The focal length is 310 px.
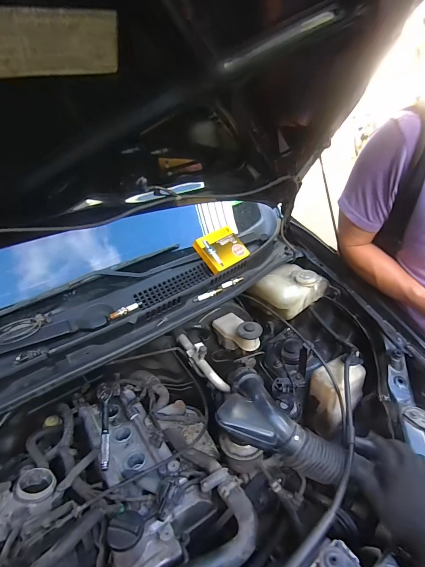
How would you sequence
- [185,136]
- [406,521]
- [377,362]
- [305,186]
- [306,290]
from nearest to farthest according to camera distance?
1. [406,521]
2. [377,362]
3. [306,290]
4. [185,136]
5. [305,186]

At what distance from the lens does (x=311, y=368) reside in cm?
78.2

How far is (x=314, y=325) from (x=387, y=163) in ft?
1.532

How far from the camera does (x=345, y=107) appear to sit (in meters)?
0.605

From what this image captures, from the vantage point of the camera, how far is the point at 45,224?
505 millimetres

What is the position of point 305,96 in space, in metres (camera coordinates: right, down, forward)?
(0.179, -0.341, 0.602)

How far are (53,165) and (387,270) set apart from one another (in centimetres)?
66.7

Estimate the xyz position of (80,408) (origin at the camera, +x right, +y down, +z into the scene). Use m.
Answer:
(-0.309, 0.303, 0.753)

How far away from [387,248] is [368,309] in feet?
0.519

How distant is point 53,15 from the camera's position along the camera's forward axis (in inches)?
12.55

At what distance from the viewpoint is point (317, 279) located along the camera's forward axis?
806mm

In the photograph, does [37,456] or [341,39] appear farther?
[37,456]

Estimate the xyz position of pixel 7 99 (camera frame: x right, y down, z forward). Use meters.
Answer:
(-0.212, -0.190, 0.371)

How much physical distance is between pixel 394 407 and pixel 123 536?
0.551m

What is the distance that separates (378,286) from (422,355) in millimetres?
181

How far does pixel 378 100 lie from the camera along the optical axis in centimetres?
105.4

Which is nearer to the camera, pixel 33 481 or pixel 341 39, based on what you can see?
pixel 341 39

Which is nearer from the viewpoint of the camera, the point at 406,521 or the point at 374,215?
the point at 406,521

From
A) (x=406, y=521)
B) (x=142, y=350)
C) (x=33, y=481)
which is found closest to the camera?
(x=406, y=521)

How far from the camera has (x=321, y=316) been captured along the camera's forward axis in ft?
2.847

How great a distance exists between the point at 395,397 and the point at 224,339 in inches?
16.40

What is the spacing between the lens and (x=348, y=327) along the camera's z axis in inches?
32.02

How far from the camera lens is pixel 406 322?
2.279 ft
